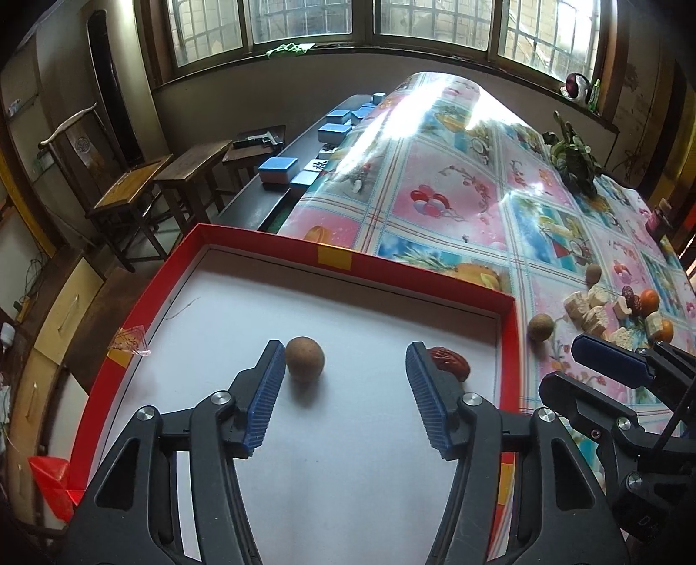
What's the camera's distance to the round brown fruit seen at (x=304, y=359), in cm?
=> 14.5 cm
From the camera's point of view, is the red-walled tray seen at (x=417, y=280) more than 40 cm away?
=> No
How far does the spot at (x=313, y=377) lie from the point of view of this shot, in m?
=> 0.153 m
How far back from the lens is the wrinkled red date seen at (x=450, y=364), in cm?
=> 15.1 cm
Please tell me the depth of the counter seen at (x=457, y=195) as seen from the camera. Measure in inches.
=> 10.7 in
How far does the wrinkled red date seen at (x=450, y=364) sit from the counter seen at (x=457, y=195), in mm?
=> 202 mm
